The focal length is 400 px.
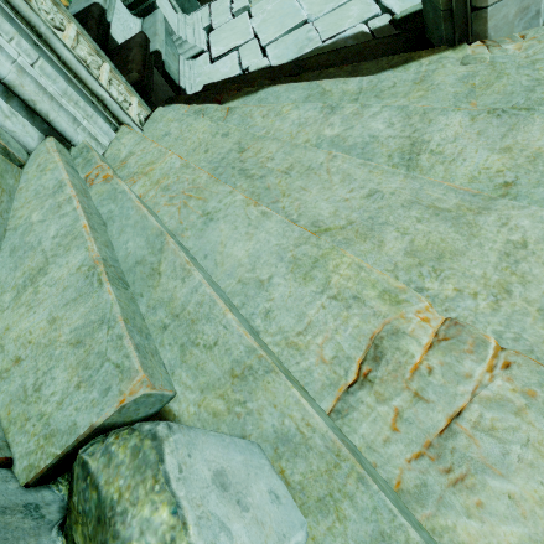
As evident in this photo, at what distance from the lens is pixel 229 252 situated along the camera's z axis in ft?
7.07

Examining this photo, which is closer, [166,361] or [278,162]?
[166,361]

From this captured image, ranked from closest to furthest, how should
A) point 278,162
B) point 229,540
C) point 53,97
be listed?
point 229,540, point 278,162, point 53,97

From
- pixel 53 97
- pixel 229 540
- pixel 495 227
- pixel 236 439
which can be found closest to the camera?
pixel 229 540

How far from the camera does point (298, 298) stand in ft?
6.06

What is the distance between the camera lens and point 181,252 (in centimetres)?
196

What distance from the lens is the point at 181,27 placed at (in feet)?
19.6

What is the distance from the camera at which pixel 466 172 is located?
216cm

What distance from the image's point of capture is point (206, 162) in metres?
2.92

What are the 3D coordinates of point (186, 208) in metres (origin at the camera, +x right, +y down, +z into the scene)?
(-0.55, -0.41, 2.45)

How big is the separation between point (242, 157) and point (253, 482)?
6.93 ft

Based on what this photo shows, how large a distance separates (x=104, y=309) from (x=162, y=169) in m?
1.43

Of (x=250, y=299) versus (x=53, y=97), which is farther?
(x=53, y=97)

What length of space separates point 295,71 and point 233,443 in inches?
162

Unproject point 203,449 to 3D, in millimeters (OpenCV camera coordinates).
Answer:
(-202, 507, 1182)

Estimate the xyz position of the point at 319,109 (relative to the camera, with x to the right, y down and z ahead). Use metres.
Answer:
(0.34, -1.20, 2.86)

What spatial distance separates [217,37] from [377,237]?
5319 mm

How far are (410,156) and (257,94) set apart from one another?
1.91 meters

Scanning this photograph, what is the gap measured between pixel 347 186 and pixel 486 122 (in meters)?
0.85

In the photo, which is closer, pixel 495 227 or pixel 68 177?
pixel 495 227

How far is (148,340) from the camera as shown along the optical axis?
5.59ft

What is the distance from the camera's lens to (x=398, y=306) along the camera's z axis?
5.38 ft

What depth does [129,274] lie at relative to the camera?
2.03 metres
